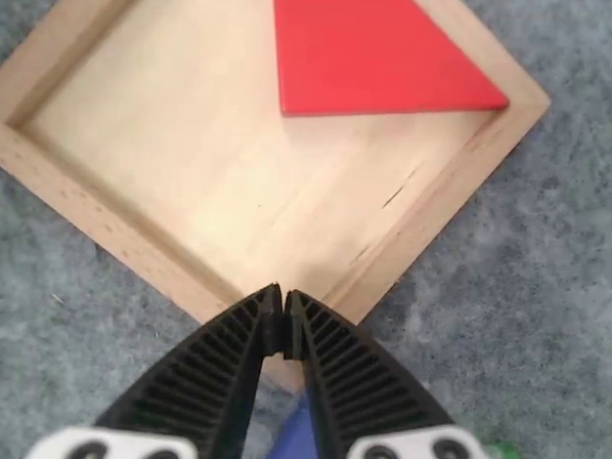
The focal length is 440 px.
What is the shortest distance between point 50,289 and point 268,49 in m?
0.10

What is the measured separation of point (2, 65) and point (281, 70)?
78 mm

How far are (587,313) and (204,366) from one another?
136 mm

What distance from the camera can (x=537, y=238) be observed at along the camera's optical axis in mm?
149

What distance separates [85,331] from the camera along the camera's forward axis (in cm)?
13.7

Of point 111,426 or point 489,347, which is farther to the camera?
point 489,347

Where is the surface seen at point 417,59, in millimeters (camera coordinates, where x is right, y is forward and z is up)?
(33, 129, 50)

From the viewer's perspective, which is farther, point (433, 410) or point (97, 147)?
point (97, 147)

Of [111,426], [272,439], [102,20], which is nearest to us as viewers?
[111,426]

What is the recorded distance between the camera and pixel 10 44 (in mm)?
126

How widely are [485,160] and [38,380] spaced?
153 mm

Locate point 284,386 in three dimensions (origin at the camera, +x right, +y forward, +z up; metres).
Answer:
(-0.007, 0.144, -0.051)

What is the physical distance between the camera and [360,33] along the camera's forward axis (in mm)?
127

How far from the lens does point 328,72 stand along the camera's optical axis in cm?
12.7

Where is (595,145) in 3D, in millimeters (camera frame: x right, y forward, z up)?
(98, 148, 29)

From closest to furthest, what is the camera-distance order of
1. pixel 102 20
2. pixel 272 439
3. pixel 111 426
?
pixel 111 426, pixel 102 20, pixel 272 439

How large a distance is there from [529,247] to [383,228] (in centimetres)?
5.2

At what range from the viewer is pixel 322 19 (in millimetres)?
125

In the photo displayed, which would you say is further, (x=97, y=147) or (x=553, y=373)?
(x=553, y=373)

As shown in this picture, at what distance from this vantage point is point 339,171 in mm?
139

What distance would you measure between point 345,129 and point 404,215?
0.109 feet

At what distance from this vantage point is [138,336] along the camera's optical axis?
13.9 centimetres

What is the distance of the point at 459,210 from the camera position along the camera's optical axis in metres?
0.14
